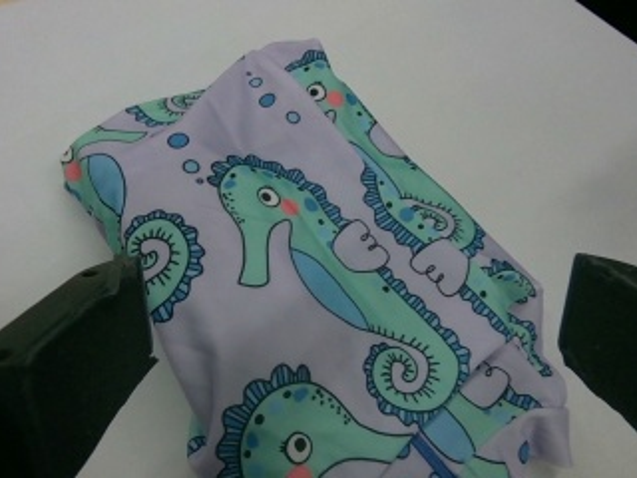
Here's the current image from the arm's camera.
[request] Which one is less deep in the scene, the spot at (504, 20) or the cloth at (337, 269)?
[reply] cloth at (337, 269)
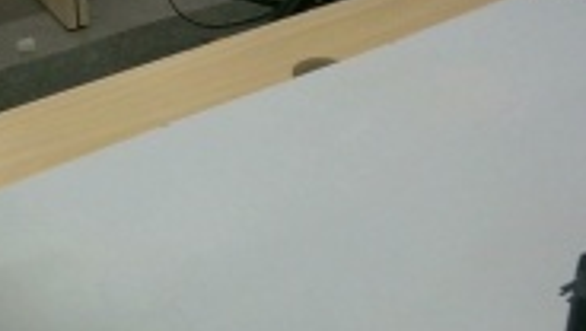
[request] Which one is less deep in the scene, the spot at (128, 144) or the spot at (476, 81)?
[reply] spot at (128, 144)
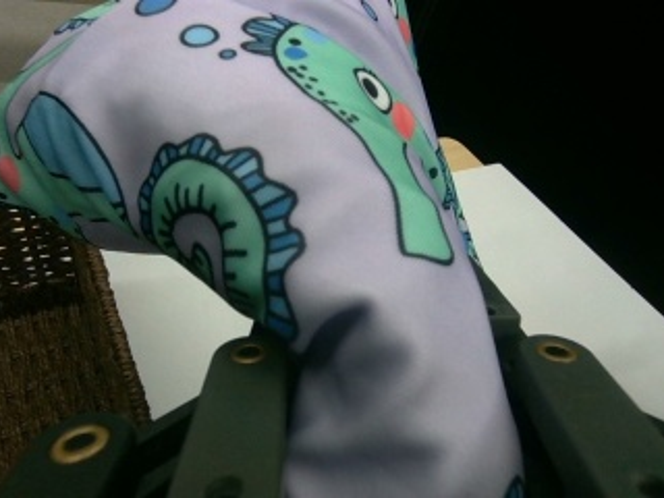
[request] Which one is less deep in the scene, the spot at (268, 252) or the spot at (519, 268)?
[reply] spot at (268, 252)
